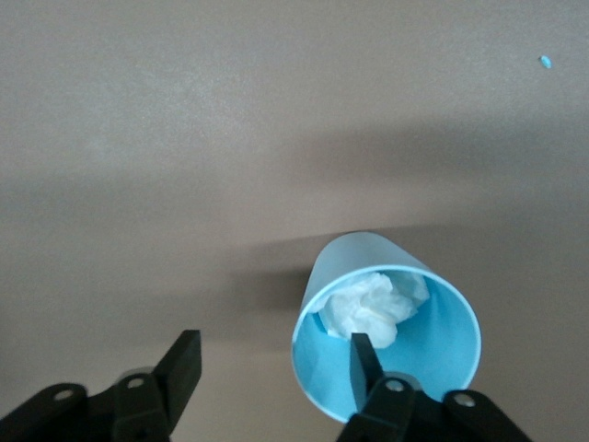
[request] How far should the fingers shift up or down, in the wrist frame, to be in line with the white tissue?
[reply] up 20 millimeters
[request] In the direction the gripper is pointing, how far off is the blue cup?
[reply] 8 millimeters
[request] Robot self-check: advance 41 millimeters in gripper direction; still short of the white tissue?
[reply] nope
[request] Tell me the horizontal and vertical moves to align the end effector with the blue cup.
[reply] right 77 millimeters, up 1 millimeter
